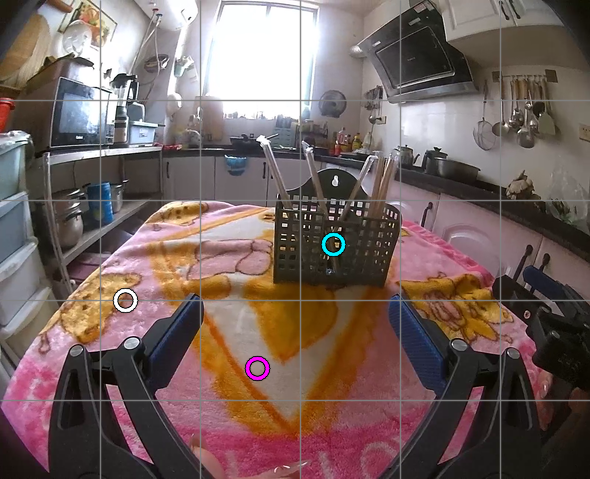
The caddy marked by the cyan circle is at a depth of 308 mm.
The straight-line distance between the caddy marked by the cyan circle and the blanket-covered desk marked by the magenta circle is 189 mm.
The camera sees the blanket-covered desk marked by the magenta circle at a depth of 180 mm.
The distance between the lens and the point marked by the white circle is 226 mm.
